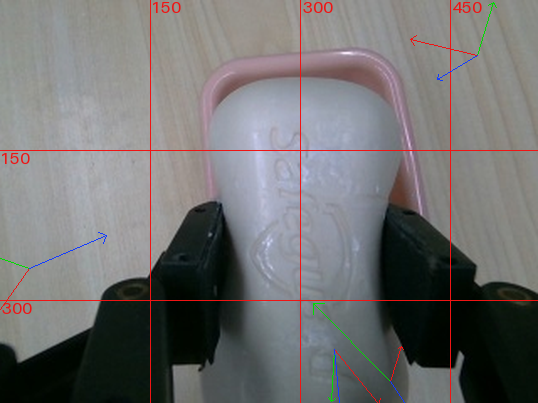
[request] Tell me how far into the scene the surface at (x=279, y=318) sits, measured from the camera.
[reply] Maybe 0.066 meters.
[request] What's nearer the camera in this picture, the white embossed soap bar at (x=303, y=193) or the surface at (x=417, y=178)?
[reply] The white embossed soap bar at (x=303, y=193) sits closer.
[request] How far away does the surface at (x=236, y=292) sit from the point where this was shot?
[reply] The surface at (x=236, y=292) sits about 0.071 meters away.
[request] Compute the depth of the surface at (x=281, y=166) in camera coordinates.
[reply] About 0.070 meters.
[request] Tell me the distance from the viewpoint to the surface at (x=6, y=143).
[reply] It's about 0.172 meters away.
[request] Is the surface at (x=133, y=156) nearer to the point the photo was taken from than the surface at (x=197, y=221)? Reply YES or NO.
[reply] NO
